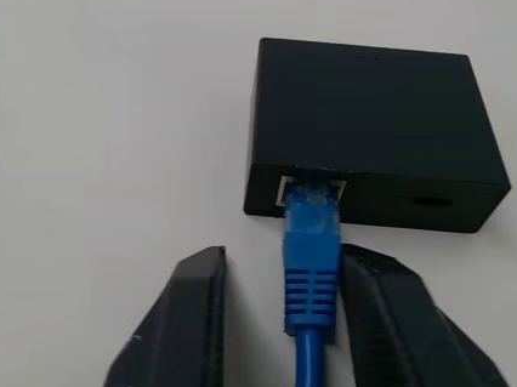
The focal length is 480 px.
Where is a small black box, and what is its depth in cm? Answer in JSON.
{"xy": [345, 102], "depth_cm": 10.6}
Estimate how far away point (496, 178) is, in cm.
9.6
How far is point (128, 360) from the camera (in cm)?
6.6
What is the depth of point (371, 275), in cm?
7.6
